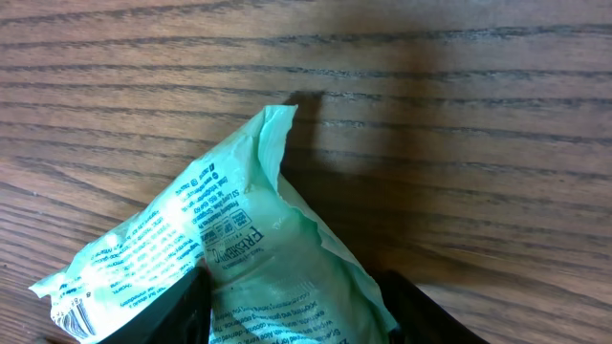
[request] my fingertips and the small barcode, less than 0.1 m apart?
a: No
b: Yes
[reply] b
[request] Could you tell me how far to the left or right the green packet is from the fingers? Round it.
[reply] Left 0.02 m.
